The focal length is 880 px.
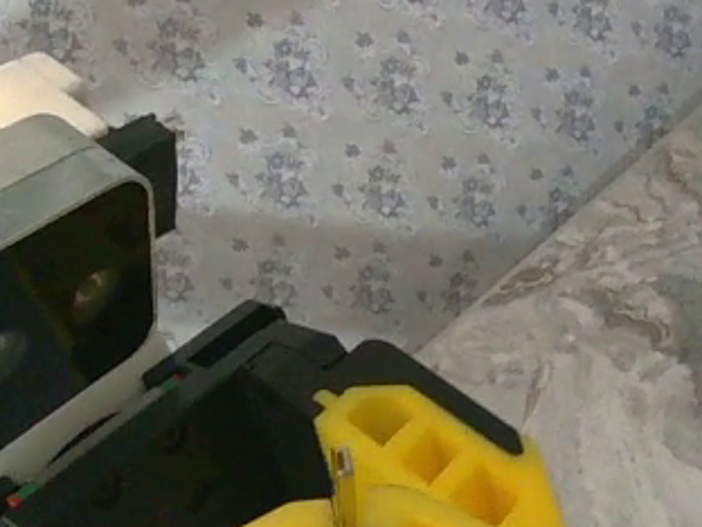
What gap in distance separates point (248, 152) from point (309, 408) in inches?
20.57

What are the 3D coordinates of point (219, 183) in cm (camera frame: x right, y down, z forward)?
(-10.1, -6.2, 67.3)

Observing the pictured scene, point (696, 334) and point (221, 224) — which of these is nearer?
point (696, 334)

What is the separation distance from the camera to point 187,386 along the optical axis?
176 mm

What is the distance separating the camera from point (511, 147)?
75.0 cm

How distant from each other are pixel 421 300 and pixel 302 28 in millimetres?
261

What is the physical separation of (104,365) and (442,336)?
0.56m

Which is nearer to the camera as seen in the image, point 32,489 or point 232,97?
point 32,489

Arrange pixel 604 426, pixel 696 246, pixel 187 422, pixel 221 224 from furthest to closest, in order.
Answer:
pixel 221 224
pixel 696 246
pixel 604 426
pixel 187 422

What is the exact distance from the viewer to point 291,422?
6.80 inches

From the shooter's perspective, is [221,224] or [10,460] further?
[221,224]

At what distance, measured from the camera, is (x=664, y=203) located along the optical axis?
0.66m

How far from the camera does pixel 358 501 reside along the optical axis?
3.59 inches

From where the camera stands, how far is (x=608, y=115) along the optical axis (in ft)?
2.53

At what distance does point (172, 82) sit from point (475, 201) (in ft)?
0.92

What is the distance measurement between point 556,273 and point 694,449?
203 millimetres

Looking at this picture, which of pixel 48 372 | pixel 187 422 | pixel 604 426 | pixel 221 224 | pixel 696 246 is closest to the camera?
pixel 48 372

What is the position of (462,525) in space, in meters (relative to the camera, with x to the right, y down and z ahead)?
(0.010, 0.025, 0.085)

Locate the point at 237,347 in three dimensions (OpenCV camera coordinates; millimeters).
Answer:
(-24, 18, 188)

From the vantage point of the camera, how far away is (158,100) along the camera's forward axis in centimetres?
63.6

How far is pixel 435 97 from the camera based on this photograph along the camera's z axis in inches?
27.94

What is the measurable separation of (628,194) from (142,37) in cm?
39.0

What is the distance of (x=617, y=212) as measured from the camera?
68.4 centimetres
